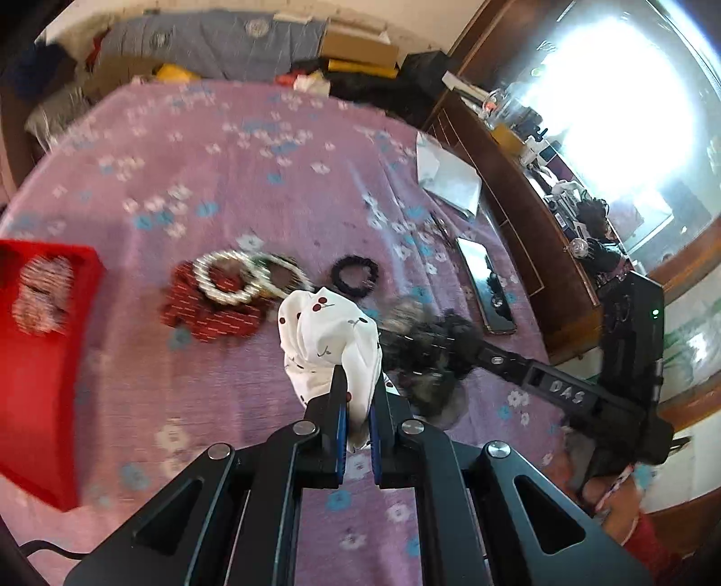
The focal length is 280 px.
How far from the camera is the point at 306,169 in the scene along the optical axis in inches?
14.29

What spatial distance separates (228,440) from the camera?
0.182 m

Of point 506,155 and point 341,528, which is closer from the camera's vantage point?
point 341,528

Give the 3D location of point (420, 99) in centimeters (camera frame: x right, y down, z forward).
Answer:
(29.9, -97.6, 105.8)

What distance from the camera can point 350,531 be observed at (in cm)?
17.8

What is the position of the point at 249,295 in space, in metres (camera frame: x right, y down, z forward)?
(-0.093, -0.005, 0.225)

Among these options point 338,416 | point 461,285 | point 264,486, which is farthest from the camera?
point 461,285

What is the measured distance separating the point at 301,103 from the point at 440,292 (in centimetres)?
46.9

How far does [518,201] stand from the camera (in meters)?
0.592

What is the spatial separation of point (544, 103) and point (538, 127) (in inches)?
9.94

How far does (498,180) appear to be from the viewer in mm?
649

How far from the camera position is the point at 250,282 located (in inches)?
9.08

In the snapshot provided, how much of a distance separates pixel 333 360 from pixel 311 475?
0.052m

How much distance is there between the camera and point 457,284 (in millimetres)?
368

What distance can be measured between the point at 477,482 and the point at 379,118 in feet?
2.199

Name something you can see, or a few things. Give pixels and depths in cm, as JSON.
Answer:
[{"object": "white cherry-print scrunchie", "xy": [326, 343], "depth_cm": 11.0}, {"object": "floral cloth", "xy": [225, 180], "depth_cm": 29.9}]

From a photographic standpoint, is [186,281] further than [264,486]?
Yes

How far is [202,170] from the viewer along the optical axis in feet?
0.963
